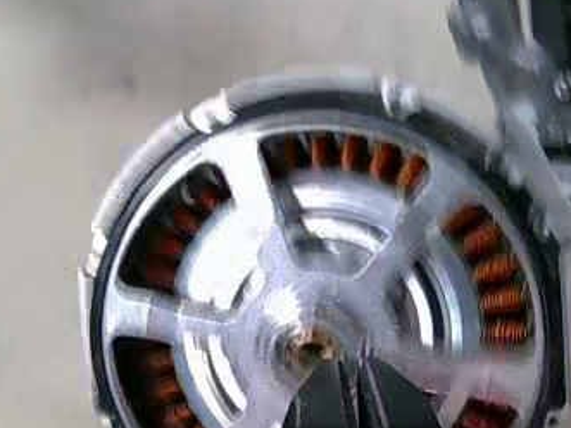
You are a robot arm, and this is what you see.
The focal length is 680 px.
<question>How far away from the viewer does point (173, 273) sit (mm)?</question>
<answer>112</answer>
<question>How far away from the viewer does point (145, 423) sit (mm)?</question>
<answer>107</answer>
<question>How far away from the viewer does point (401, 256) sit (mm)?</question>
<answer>106</answer>
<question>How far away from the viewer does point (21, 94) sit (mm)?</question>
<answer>194</answer>
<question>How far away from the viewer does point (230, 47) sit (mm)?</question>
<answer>186</answer>
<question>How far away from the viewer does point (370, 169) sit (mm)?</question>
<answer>110</answer>
